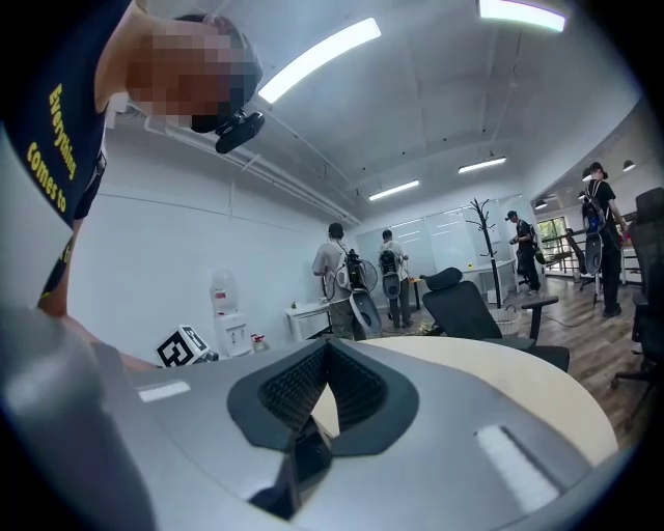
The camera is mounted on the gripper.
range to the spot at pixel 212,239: 166.1 cm
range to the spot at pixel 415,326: 261.5 cm
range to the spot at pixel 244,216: 209.2 cm
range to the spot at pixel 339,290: 159.2 cm
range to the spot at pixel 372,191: 447.6 cm
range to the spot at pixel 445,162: 319.4 cm
